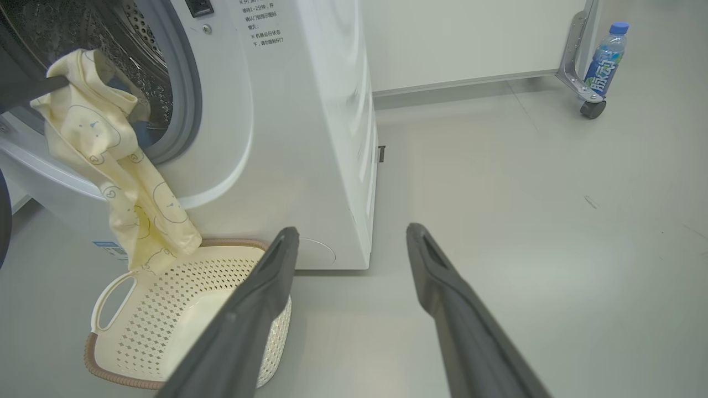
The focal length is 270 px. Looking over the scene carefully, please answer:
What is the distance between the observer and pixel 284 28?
0.234 metres

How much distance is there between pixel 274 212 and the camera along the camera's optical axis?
42.0cm

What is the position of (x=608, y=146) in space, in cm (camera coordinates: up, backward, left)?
(12.4, -66.9, -64.3)

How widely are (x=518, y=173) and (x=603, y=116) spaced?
36.2 cm

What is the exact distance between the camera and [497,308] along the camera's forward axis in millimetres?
456

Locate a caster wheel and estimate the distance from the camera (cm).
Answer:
[589, 108], 73.8 cm

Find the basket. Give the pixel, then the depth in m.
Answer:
(128, 331), 0.465 m

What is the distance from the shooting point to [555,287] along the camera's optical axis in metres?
0.463

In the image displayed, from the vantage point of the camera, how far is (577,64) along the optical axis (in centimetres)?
80.2

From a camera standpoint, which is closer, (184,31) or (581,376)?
(184,31)

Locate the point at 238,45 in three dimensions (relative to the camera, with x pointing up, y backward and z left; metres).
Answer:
(0.142, -0.253, 0.110)

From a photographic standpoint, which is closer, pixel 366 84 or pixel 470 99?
pixel 366 84

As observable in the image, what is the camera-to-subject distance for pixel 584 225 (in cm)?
53.5

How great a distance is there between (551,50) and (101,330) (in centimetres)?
125.2

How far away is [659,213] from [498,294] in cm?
39.1

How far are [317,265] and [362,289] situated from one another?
9.9 centimetres

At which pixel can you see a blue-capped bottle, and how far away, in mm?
(605,57), 721 mm

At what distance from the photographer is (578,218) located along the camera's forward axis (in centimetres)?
54.8

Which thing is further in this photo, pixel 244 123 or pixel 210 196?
pixel 210 196

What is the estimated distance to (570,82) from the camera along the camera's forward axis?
79.0cm
